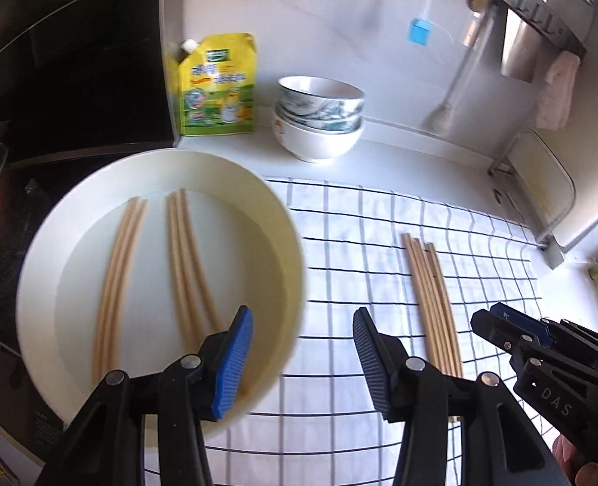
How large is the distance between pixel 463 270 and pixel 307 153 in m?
0.28

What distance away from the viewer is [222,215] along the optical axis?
285mm

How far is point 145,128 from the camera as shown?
34.8 centimetres

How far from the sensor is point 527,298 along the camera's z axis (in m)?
0.31

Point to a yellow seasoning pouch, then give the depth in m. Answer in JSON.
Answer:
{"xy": [218, 84], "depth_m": 0.356}

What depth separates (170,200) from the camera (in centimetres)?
28.4

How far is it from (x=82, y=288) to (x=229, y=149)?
29.8cm

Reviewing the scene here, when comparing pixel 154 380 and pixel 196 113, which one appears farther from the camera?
pixel 196 113

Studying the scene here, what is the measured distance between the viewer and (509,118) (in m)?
0.38

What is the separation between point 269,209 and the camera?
0.834 feet

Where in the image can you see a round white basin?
(45, 232)

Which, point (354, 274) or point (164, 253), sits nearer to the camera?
point (164, 253)

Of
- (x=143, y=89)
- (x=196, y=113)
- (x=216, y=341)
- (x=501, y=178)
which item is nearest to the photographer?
(x=216, y=341)

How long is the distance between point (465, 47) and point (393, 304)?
1.459 feet

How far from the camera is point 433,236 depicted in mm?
346

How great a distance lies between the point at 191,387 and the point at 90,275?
0.816 ft

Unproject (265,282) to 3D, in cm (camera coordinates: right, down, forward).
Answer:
(-3.3, 3.8, 25.0)

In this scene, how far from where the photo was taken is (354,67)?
356mm

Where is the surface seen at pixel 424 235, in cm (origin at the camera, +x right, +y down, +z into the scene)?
(17.9, -1.2, 34.5)

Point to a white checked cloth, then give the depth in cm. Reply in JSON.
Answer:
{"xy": [345, 225], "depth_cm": 33.0}
